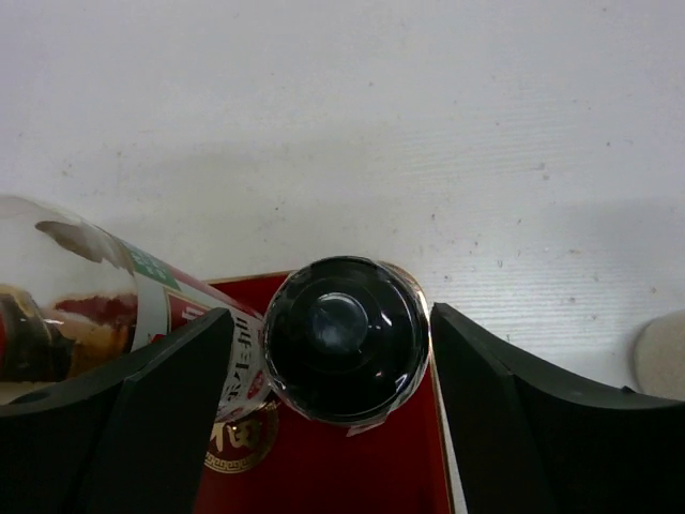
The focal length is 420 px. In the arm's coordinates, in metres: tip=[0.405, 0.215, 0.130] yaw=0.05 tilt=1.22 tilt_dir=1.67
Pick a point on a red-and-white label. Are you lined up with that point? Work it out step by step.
Red-and-white label: at (153, 312)
Where the gripper would land, going straight down: (362, 353)
Offset right in the picture: about -0.040 m
Offset up in the picture: about -0.007 m, after correcting for the viewing angle (in raw pixels, the point is above the landing spot)
Picture right, in the arm's axes = (cos(yaw), sin(yaw)) = (cos(0.05), sin(0.05)) = (0.999, 0.050)
Picture up, in the arm's axes = (-sin(yaw), cos(yaw)) = (-0.050, 0.999)
Move = offset right * picture right + offset up * picture up = -0.040 * (0.999, 0.050) + (-0.007) * (-0.050, 0.999) = (-0.040, -0.009) m
Goal = tip + move = (0.405, 0.215) + (-0.040, -0.009) = (0.365, 0.206) m
Length of the move = sqrt((-0.040)^2 + (-0.009)^2) = 0.041 m
Lined up (within 0.02 m)? 0.041 >= 0.02, so no
